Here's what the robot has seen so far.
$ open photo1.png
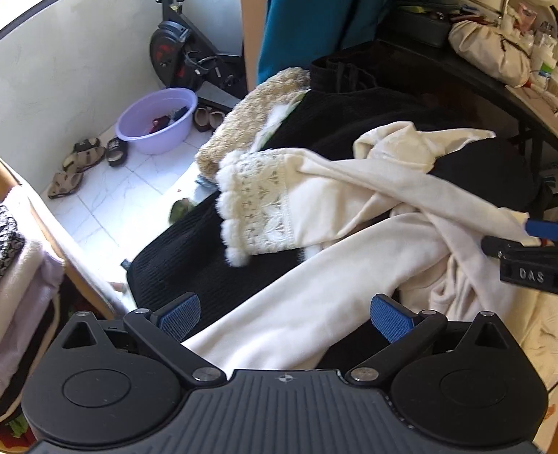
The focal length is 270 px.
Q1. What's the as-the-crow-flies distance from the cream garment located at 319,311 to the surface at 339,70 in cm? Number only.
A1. 39.9

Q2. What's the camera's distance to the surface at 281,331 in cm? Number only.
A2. 23.7

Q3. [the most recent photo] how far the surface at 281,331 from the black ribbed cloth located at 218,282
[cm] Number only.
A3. 9.9

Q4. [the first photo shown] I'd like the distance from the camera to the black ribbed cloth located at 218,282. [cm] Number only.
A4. 29.6

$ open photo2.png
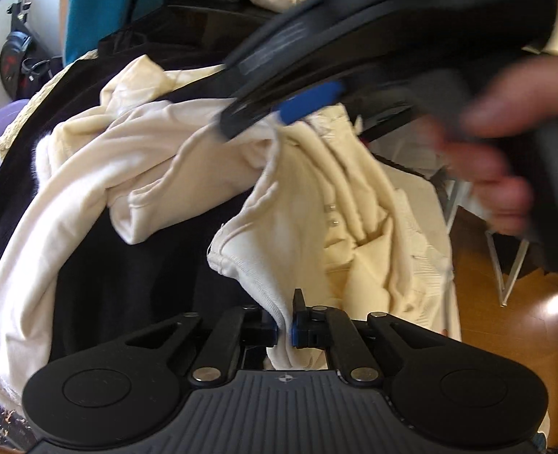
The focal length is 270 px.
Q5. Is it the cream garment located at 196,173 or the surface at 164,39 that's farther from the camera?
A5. surface at 164,39

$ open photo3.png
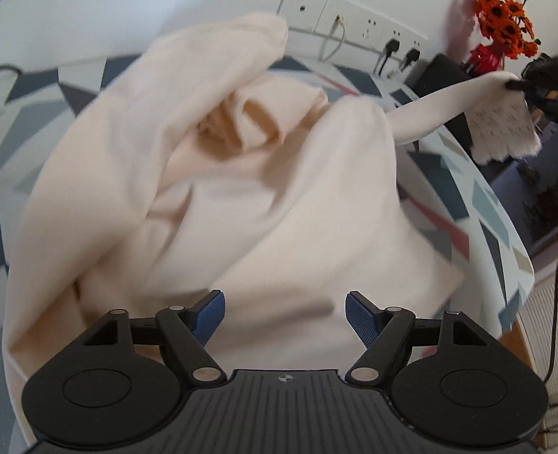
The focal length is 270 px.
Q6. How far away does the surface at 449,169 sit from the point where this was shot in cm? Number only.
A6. 41.5

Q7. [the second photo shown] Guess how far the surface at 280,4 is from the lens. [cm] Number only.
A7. 43.7

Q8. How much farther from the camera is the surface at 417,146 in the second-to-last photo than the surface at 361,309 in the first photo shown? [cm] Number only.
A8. 62.6

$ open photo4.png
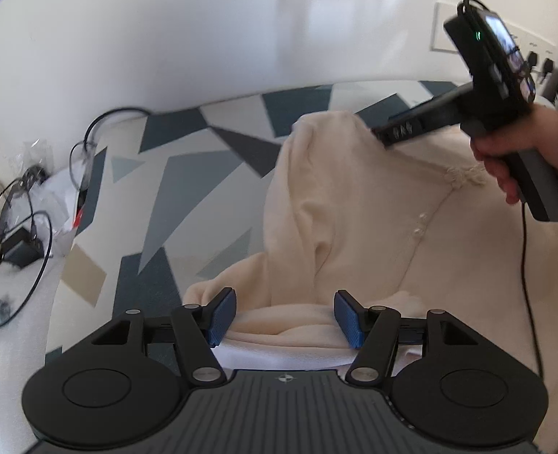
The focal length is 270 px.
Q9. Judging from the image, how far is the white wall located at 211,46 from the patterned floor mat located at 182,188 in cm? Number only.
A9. 20.7

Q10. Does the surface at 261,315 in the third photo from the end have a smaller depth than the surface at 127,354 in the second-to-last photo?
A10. No.

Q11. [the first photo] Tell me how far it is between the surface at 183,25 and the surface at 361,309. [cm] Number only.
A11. 144.3

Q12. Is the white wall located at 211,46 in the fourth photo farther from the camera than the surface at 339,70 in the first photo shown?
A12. No.

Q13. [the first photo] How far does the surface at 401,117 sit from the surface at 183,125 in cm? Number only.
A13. 107.6

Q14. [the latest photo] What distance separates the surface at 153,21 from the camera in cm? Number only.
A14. 25.0

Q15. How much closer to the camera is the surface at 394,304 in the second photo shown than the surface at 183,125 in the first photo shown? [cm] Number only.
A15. 83.7

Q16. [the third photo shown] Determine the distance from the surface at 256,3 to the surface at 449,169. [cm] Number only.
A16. 45.5

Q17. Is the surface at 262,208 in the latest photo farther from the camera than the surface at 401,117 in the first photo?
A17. No.

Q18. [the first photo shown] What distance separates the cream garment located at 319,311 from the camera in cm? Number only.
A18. 22.8

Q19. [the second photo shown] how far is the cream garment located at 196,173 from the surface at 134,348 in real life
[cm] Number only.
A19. 14.9

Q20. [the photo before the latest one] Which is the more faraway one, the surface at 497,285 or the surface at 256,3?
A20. surface at 256,3

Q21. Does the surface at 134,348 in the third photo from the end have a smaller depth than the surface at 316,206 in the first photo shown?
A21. Yes.

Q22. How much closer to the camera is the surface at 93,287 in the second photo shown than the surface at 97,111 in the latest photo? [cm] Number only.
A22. 15.3

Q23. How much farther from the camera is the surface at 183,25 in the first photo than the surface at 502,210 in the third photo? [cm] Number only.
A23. 57.0

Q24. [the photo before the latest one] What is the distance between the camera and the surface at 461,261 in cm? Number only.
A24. 29.3

